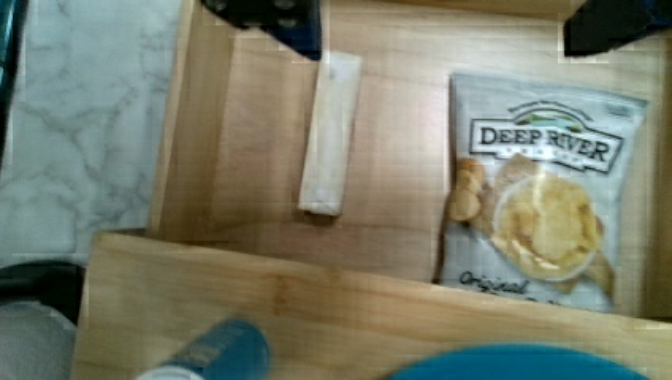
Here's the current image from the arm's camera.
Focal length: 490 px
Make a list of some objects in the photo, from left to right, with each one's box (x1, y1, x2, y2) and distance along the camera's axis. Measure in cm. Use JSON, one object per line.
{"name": "black plastic object", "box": [0, 261, 86, 325], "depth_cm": 40.3}
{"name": "black plastic object", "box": [0, 0, 29, 165], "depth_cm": 43.7}
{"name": "wooden drawer box", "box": [76, 0, 672, 378], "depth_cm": 27.4}
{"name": "blue can", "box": [138, 320, 269, 380], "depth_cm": 23.8}
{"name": "white rectangular stick", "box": [298, 52, 361, 215], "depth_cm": 35.4}
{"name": "chip bag", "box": [442, 73, 647, 312], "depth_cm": 33.2}

